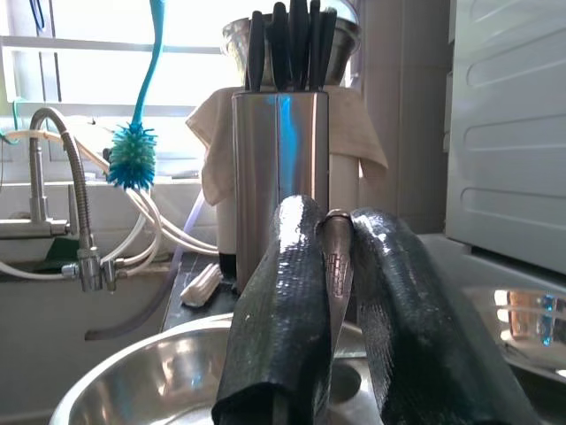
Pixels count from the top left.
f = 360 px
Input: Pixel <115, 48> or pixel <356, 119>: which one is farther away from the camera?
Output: pixel <115, 48>
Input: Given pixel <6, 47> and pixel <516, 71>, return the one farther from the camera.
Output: pixel <6, 47>
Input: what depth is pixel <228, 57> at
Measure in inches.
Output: 21.6 inches
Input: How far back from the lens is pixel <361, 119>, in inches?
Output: 20.0 inches
